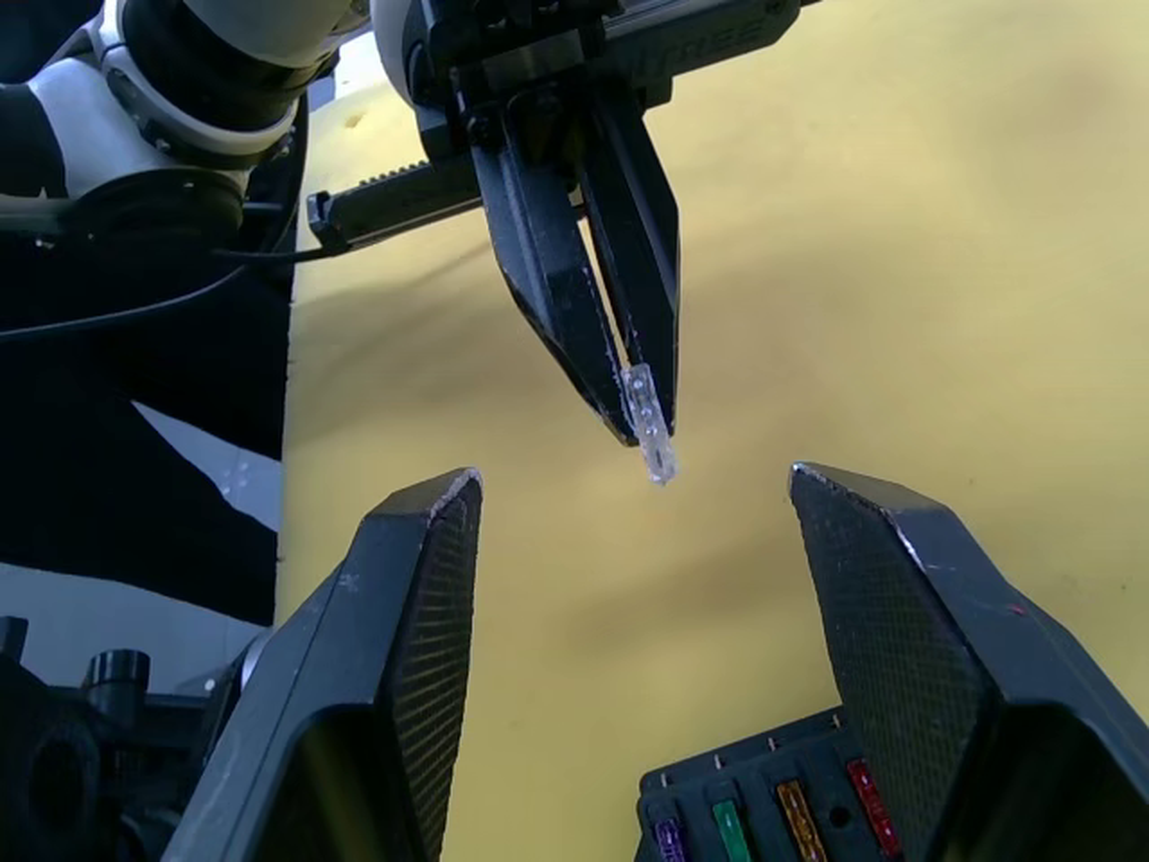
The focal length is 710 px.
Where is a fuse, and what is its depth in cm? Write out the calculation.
Pixel: (654, 440)
Endpoints: (631, 367), (666, 482)
Size in pixels = sqrt((666 - 631)^2 + (482 - 367)^2) = 120 px
True size: about 2.0 cm
Depth = focal length * true size / size in pixels = 710 * 2.0 / 120 = 11.8 cm
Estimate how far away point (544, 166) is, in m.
0.14
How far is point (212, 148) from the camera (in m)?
0.26
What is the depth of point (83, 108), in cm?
25.3
